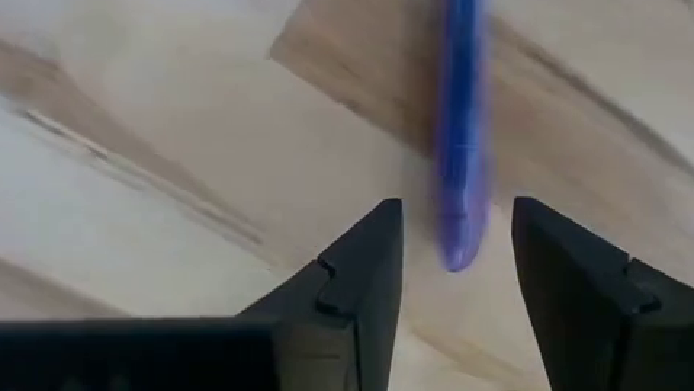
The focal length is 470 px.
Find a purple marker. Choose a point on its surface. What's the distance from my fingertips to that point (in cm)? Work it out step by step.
Where the fingertips would meet: pixel (462, 217), depth ≈ 10.9 cm
Purple marker: pixel (460, 92), depth ≈ 11.9 cm
Forward = object depth - fingertip depth = 11.9 - 10.9 = 1.0 cm
Right of the fingertips ≈ 0.1 cm
Down from the fingertips ≈ -3.0 cm
Straight-line distance = √(forward² + right² + down²) = √(1.0² + 0.1² + (-3.0)²) = 3.2 cm
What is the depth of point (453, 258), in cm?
13.6
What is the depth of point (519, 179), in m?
0.134
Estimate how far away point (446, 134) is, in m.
0.123
